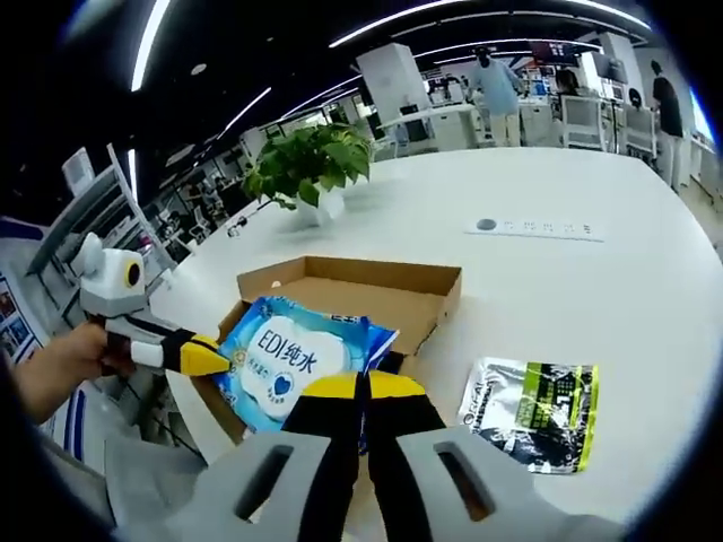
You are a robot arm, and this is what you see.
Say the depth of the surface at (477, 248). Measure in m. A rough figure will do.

It's about 0.37 metres away.

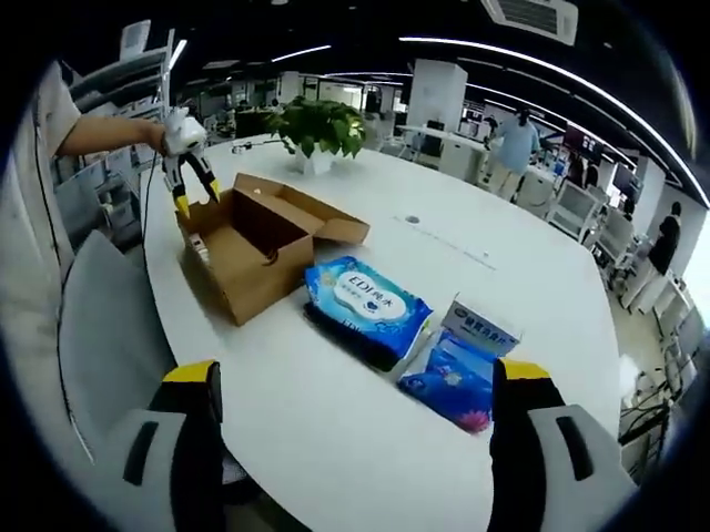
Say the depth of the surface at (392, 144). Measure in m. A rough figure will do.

It's about 2.76 metres away.

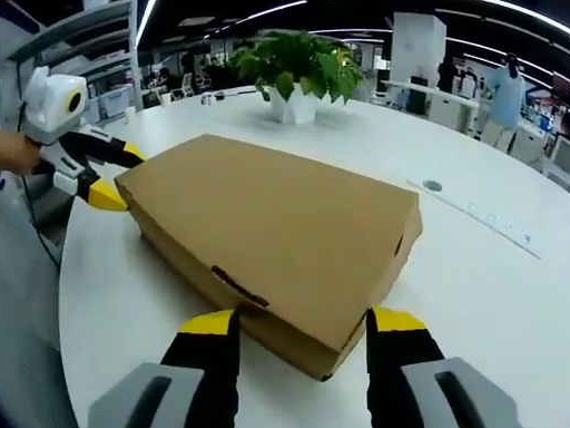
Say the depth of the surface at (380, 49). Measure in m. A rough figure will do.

It's about 4.59 metres away.

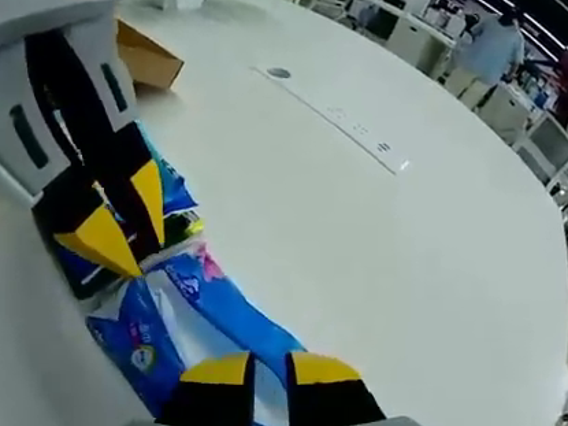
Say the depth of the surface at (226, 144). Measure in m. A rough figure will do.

It's about 0.30 metres away.

